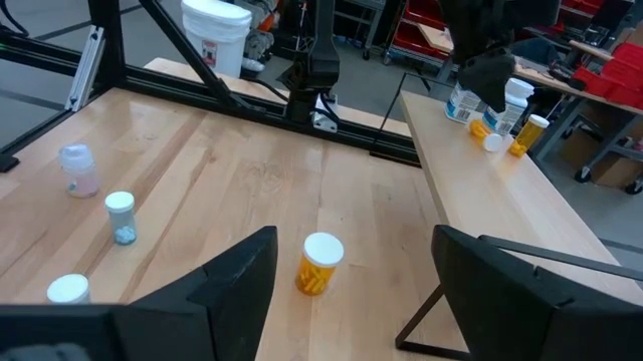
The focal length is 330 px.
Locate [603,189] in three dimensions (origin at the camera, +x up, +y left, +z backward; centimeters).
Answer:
(-6.4, -267.7, -306.1)

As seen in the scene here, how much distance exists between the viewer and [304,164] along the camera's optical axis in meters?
0.583

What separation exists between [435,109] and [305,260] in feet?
1.179

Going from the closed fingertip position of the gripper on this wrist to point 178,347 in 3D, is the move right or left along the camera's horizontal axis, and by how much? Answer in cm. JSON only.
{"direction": "left", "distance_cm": 3.2}

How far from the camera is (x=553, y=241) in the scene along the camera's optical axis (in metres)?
0.336

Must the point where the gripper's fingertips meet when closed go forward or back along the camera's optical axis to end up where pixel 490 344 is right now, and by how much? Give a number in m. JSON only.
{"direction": "back", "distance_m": 0.034}

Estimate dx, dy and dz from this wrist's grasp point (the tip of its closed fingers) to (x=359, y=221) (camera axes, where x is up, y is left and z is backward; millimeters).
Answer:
(-42, -46, -397)

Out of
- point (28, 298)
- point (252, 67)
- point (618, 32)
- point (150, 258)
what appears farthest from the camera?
point (618, 32)

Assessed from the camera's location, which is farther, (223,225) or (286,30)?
(286,30)

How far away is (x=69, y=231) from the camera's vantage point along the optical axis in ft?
1.194

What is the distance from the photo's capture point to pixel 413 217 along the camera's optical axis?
1.799 ft

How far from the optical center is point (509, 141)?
53.0cm

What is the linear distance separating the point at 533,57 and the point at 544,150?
2.857ft

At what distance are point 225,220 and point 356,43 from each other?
4.513 metres

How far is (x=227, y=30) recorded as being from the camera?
2.169 meters

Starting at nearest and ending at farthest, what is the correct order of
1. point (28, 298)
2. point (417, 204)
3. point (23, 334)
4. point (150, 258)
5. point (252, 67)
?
point (23, 334) → point (28, 298) → point (150, 258) → point (417, 204) → point (252, 67)

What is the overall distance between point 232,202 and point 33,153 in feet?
0.899

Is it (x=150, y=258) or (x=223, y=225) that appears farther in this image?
(x=223, y=225)

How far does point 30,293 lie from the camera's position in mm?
304

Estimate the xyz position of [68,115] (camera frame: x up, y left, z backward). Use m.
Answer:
(0.108, 0.411, -0.519)

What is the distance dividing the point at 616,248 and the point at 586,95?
1137 mm

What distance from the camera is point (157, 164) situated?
1.592ft

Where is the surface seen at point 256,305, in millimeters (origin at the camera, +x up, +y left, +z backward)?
(-32, 17, -83)

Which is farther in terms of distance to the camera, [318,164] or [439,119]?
[318,164]

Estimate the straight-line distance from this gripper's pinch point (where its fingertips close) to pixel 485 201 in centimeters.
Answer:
30.7

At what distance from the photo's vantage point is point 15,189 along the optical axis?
15.26 inches

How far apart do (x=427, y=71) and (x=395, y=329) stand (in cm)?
455.9
